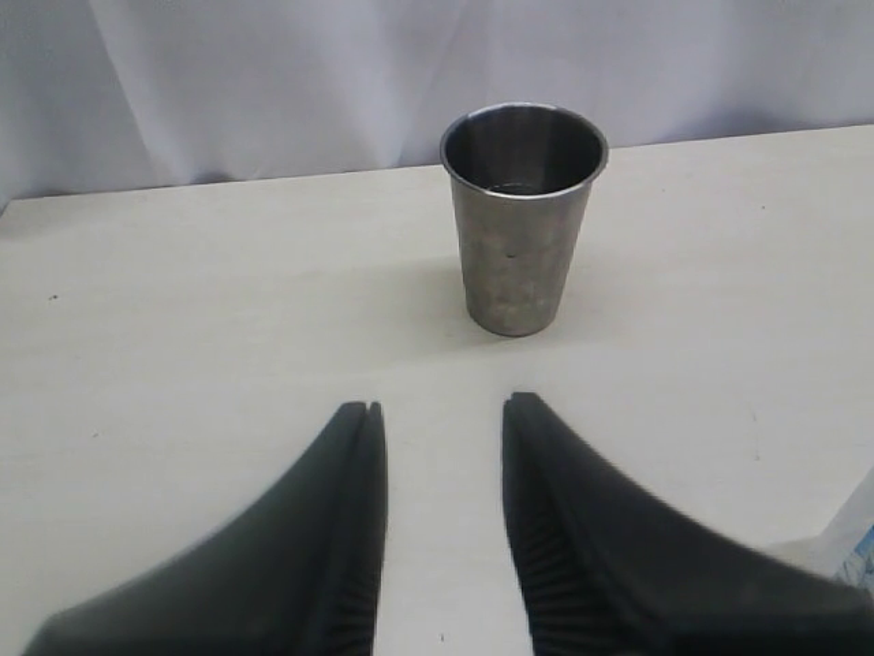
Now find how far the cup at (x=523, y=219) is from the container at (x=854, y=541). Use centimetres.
20.1
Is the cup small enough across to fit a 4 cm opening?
no
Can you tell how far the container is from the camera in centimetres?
28.3
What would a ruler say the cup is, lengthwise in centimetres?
13.5
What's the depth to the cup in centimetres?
34.4
